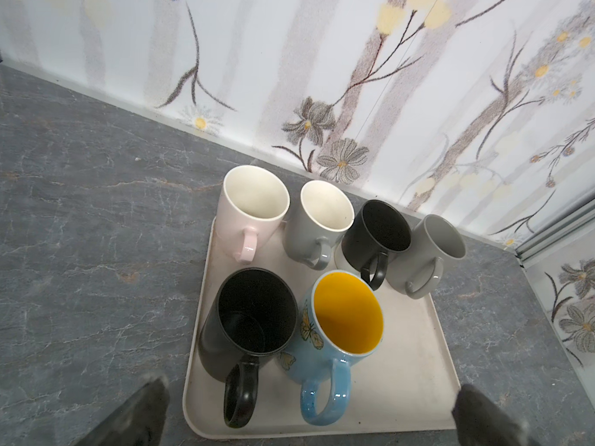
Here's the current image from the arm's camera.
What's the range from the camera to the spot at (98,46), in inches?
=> Somewhere near 18.1 inches.
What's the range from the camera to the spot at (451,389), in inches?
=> Somewhere near 15.9 inches.
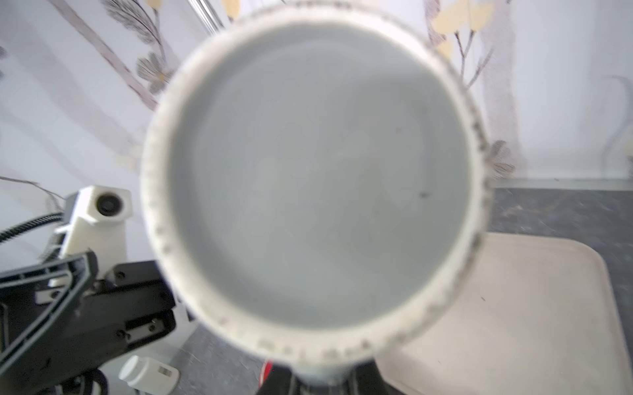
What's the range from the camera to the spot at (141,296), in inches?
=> Somewhere near 7.9 inches.
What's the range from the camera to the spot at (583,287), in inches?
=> Somewhere near 11.6 inches.
